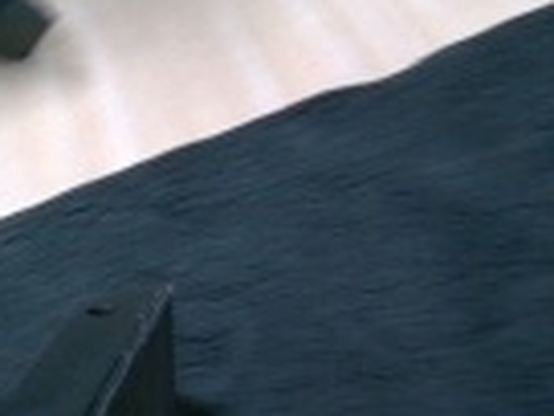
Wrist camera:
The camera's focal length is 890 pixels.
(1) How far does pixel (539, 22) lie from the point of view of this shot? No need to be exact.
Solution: 8 inches from the camera.
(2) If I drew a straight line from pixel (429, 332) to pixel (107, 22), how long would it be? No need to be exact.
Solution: ~5 inches
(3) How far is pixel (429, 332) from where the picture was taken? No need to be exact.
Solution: Its depth is about 6 inches.
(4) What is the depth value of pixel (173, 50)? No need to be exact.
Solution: Close to 9 inches.
